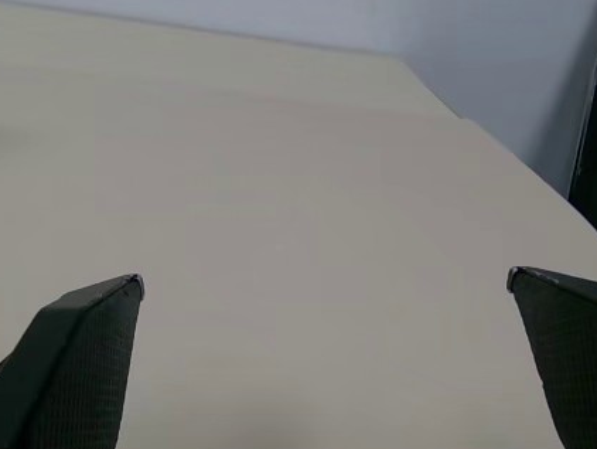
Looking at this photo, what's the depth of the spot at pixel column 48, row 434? Maybe 0.062 metres.
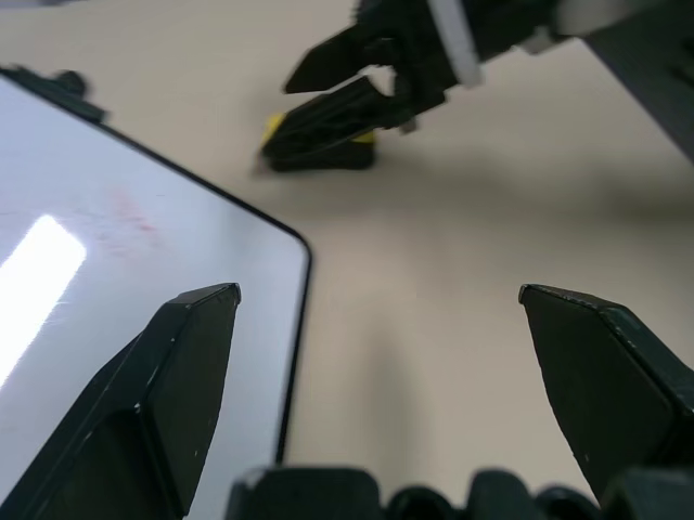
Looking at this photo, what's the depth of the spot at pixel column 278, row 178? Maybe 0.264 metres.
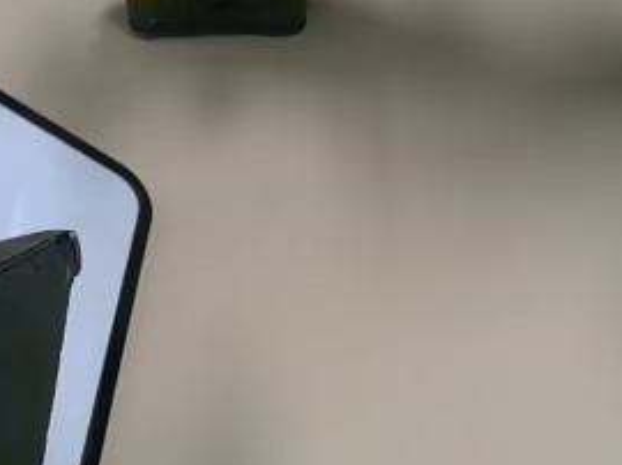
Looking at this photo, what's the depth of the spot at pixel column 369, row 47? Maybe 0.352 metres.
